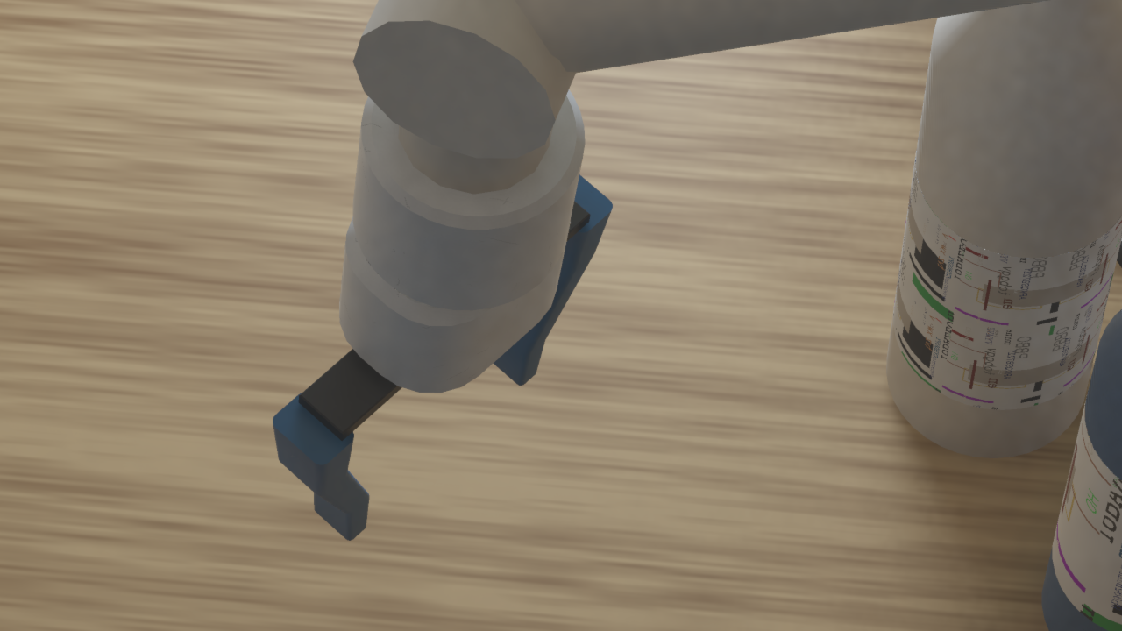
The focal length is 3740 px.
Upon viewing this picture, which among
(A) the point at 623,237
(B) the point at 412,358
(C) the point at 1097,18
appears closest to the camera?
(B) the point at 412,358

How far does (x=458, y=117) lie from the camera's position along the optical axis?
1.111 metres

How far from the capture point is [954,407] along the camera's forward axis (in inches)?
62.47

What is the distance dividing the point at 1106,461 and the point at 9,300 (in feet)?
1.666

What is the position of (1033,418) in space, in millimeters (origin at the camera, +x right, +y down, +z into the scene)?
(201, 44, 1590)

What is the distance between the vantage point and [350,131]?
170.5 cm

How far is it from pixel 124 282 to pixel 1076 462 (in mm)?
445

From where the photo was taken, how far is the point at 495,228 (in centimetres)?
116.5

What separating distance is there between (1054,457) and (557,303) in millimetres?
353

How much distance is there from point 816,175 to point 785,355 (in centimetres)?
9.8

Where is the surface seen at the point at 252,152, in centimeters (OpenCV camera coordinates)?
(-14.0, -7.4, 169.9)

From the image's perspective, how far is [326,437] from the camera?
1.254 m

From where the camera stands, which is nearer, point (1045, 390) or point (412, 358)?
point (412, 358)

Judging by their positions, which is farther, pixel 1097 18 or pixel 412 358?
pixel 1097 18

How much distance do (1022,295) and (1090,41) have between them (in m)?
0.143

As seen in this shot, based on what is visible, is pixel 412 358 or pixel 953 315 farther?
pixel 953 315

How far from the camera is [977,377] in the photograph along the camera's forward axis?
1561 mm

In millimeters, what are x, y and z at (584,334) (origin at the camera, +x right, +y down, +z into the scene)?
(10, 8, 1646)

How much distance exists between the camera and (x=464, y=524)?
159.4 centimetres

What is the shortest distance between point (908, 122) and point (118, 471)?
0.395 meters

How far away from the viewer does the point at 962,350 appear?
154.9 cm

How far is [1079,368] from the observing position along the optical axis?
157.8 cm

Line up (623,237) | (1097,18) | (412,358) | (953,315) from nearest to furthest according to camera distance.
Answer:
(412,358) < (1097,18) < (953,315) < (623,237)
